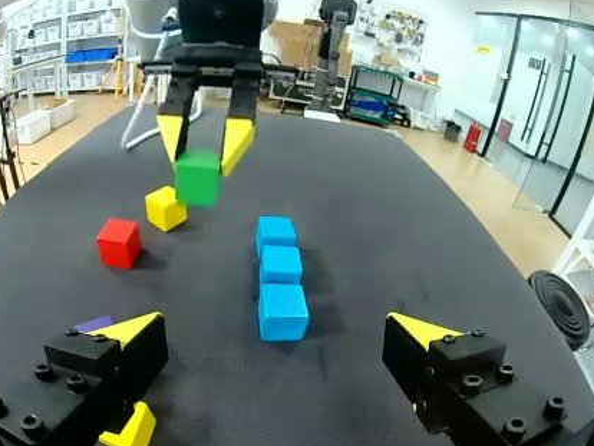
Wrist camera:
camera range to the spot at x=313, y=70 (m): 3.45
camera range to the spot at x=518, y=82 (m): 3.01
camera range to the spot at x=79, y=55 (m): 3.08
camera range to the spot at x=149, y=356 (m): 0.09
camera range to the spot at x=281, y=75 (m): 0.23
